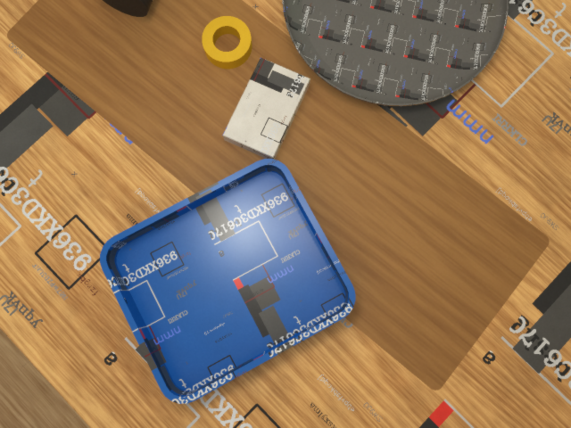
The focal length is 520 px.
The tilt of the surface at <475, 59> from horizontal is 27 deg.
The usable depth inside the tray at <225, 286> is 3.3 centimetres.
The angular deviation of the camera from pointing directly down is 8 deg.
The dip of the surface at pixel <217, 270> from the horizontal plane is 0 deg.
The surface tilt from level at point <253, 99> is 0 deg.
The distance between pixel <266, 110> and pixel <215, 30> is 11.3 centimetres.
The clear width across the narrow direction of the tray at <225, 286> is 17.5 centimetres.
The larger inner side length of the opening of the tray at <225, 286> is 20.9 centimetres.
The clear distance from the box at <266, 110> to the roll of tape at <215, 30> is 1.7 centimetres.
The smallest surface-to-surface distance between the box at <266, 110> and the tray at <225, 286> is 0.6 centimetres.
